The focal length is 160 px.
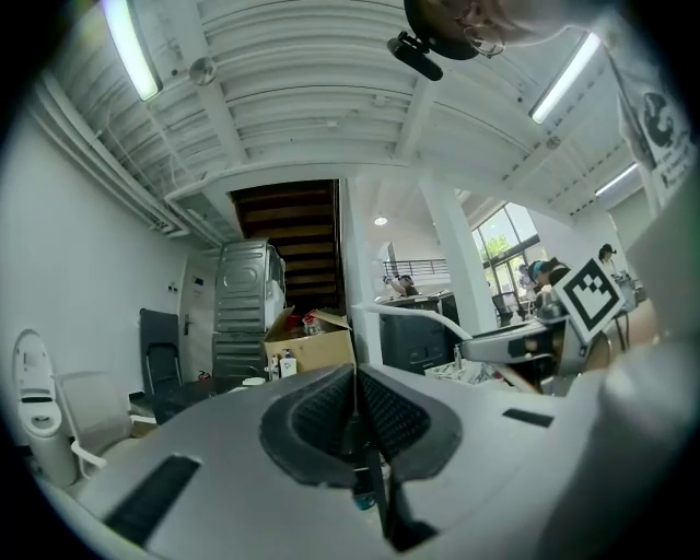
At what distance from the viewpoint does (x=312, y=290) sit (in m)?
2.798

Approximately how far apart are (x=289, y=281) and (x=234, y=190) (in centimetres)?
154.5

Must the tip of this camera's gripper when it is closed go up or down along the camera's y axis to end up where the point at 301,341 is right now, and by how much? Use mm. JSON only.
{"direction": "down", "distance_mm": 318}

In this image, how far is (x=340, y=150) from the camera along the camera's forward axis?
4.666ft

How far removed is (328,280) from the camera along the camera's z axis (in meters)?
2.690

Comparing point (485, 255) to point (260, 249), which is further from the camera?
point (485, 255)

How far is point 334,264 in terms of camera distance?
8.249ft

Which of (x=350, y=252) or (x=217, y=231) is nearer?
(x=350, y=252)

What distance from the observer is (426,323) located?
53.68 inches

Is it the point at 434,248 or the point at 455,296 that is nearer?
the point at 455,296

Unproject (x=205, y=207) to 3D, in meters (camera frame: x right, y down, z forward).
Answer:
(-2.024, -1.001, 1.722)

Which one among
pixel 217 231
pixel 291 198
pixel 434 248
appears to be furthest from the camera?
pixel 434 248

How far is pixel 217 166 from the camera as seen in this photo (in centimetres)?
128.1

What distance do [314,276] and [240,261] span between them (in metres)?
1.427

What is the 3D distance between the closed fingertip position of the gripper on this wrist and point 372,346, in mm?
1176

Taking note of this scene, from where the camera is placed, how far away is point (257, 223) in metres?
1.947

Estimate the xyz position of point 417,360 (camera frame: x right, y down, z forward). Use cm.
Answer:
(54.8, 67.9, 125.1)

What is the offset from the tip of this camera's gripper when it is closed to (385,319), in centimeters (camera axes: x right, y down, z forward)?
(29.9, 31.5, 135.2)

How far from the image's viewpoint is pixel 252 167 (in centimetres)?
129.2

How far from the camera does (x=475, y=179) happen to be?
160.9 cm

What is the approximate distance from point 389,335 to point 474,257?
100.0 cm

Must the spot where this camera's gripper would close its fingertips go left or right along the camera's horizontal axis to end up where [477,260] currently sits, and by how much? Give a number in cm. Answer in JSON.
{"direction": "right", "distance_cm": 107.6}

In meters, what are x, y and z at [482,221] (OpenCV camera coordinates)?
(5.417, -2.413, 5.570)

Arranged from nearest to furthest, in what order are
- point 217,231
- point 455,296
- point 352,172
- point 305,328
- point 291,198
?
1. point 305,328
2. point 455,296
3. point 352,172
4. point 291,198
5. point 217,231

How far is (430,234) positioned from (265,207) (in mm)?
5153

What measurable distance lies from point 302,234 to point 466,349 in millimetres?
2228

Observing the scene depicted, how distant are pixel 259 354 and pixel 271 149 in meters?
1.971
